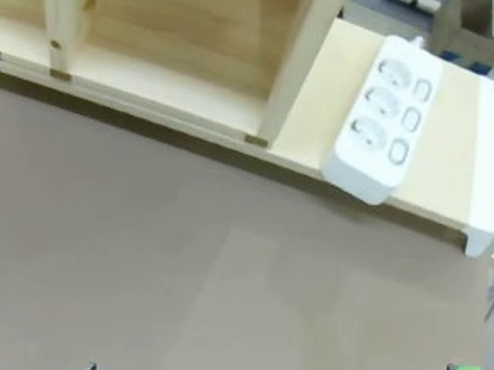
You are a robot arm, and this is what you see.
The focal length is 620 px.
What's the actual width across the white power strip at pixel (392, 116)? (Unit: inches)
About 2.6 in.
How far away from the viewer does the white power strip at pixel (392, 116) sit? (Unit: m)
About 0.560 m.
